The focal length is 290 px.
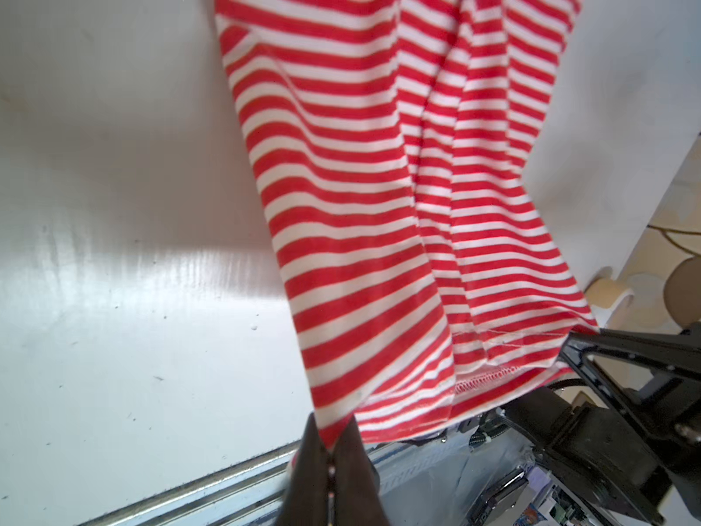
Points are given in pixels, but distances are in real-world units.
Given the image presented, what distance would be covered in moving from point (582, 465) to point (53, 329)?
471 millimetres

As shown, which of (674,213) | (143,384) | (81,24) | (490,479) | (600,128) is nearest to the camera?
(81,24)

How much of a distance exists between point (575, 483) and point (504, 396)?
0.834 ft

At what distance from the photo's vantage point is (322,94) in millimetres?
122

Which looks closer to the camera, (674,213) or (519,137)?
(519,137)

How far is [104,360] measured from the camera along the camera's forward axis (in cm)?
12.5

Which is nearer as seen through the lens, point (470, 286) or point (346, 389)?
point (346, 389)

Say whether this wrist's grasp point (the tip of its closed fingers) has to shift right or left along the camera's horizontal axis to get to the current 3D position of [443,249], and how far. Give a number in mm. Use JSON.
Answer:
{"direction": "right", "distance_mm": 63}

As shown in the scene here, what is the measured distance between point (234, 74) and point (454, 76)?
0.359ft

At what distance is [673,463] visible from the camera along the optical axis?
18.8 cm

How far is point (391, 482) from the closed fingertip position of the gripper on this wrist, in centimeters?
30.3

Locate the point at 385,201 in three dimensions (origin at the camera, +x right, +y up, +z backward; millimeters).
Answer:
(16, 28, -143)

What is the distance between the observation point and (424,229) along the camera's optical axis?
17.4 centimetres

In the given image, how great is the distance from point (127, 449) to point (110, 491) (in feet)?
0.091

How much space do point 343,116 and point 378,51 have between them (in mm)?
28

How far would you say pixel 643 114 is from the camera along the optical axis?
0.325 metres

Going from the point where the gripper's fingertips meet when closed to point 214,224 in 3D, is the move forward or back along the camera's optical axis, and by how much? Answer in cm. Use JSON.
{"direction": "forward", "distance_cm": 3.5}

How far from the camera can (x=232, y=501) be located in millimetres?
205

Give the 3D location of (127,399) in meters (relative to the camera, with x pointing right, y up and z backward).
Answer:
(-0.110, -0.063, -0.138)

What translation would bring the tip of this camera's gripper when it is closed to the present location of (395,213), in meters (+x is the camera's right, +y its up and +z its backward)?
(0.029, 0.073, -0.052)

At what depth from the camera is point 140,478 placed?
160 mm

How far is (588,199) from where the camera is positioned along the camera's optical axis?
0.334 m

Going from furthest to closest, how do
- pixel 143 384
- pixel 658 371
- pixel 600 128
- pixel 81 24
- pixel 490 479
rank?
pixel 490 479 → pixel 600 128 → pixel 658 371 → pixel 143 384 → pixel 81 24

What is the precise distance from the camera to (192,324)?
14.2cm

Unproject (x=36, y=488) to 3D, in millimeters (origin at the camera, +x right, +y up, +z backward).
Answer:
(-150, -101, -130)

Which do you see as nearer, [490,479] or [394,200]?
[394,200]

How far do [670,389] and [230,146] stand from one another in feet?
0.958
